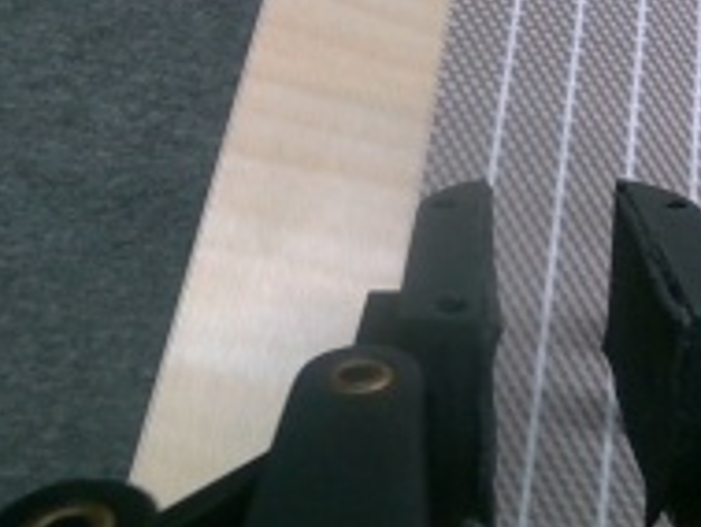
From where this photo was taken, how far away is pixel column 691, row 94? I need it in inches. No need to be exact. Roughly 6 in.
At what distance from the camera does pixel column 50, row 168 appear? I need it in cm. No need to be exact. Roughly 87 cm from the viewpoint.
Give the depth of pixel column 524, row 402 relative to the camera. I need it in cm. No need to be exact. 13 cm or so.
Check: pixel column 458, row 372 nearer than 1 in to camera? No
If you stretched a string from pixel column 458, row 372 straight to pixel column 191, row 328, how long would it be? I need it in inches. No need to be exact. Estimated: 3 in.
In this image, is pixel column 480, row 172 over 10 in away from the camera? No
